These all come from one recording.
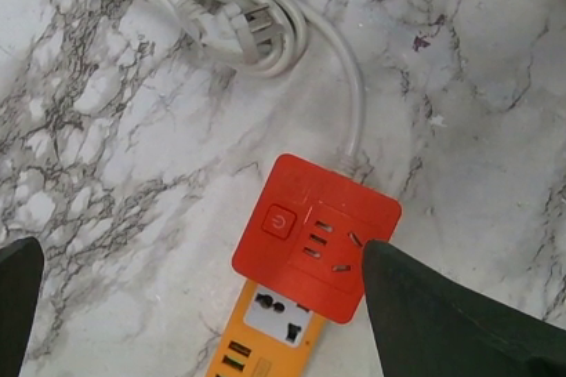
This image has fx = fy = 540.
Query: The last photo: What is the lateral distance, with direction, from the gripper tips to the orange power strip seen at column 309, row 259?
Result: 4.4 centimeters to the right
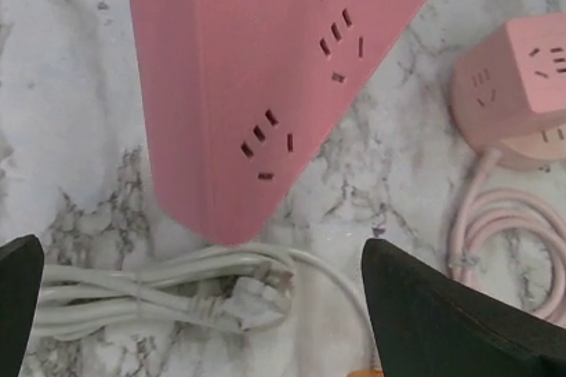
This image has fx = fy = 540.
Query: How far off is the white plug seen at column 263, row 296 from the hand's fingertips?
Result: about 16.1 centimeters
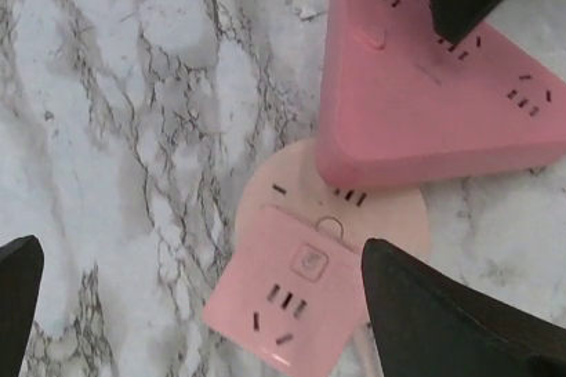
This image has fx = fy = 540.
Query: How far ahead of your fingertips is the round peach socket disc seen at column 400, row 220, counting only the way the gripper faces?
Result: about 8.0 centimeters
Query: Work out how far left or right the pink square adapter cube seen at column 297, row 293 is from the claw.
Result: 3.7 centimeters to the right
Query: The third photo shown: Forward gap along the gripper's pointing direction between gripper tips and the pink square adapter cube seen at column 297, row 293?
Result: about 2.8 centimeters
